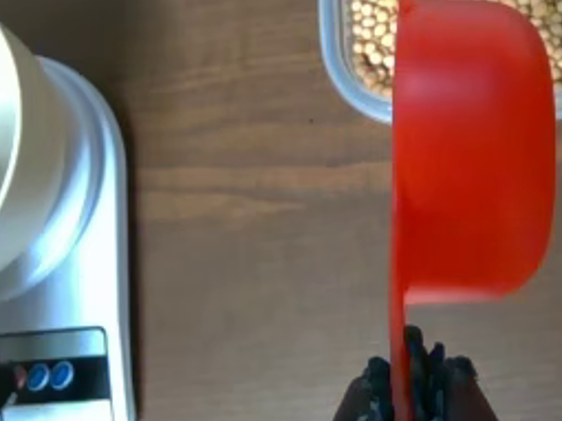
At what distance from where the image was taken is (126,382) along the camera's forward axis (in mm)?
398

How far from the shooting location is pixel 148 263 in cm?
41.8

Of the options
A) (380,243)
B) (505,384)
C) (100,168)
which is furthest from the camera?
(100,168)

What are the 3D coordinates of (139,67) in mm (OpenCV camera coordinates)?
(-81, -86, 437)

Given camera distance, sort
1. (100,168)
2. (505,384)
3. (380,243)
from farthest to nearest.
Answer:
1. (100,168)
2. (380,243)
3. (505,384)

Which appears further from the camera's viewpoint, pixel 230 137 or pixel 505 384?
pixel 230 137

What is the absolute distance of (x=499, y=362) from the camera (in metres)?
0.350

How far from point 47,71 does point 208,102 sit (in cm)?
9.0

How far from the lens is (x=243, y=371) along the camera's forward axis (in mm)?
393

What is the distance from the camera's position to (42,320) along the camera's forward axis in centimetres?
41.1

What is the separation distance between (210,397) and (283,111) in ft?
0.525

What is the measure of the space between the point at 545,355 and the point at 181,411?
0.636ft

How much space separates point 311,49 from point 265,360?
17.3 cm

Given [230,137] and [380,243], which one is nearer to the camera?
[380,243]

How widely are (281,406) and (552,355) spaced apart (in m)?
0.142

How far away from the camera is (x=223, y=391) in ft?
1.297

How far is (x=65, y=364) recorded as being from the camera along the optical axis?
0.406 m

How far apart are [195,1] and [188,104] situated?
2.52 inches

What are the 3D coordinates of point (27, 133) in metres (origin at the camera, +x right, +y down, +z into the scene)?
(-0.111, -0.035, 0.338)

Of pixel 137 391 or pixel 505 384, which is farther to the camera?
pixel 137 391

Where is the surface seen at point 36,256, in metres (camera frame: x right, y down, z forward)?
(-0.125, 0.023, 0.398)

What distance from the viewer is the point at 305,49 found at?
404 mm

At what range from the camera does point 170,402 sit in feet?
1.325
